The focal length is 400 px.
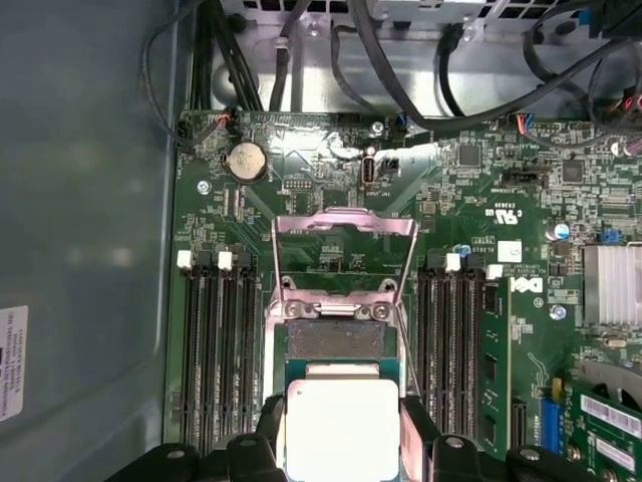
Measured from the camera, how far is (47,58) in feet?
0.39

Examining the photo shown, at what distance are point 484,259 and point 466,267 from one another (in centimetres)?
2.2

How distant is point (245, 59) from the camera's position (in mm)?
242

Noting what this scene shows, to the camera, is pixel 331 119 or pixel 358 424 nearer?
pixel 358 424

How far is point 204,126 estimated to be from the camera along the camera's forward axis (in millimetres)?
221

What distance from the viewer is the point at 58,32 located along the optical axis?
124 millimetres

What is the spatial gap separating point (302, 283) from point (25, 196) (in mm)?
133

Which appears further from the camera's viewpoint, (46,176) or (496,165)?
(496,165)

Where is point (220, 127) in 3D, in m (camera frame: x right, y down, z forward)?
(-0.055, -0.066, 0.221)

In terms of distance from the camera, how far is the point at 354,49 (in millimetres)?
239

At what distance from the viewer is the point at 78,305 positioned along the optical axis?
0.14 metres

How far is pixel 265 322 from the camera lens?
0.697 feet

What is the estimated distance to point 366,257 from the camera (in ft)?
0.71

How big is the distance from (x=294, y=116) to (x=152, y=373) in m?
0.16

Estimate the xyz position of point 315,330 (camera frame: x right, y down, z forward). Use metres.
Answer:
(-0.002, 0.044, 0.208)

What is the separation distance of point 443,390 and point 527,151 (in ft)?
0.46

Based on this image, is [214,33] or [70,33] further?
[214,33]
